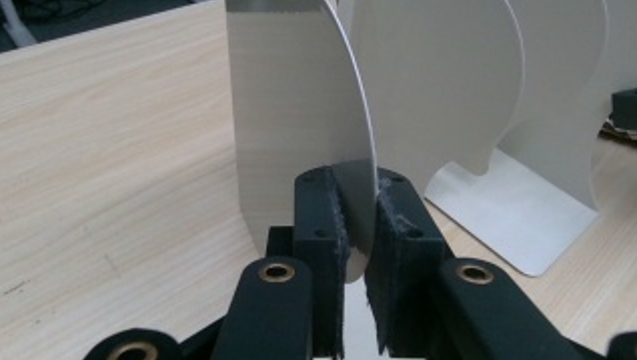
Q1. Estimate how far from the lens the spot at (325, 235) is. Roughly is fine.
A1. 8cm

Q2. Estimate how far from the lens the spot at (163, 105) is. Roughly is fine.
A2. 34cm

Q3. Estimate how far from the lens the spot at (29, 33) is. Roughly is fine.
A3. 165cm

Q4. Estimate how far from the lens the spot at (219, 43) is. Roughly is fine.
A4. 42cm

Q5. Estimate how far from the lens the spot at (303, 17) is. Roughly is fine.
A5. 10cm

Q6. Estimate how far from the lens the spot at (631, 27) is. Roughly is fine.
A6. 22cm

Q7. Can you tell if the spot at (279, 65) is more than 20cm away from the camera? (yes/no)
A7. No

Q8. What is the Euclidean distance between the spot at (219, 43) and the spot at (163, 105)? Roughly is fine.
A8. 11cm

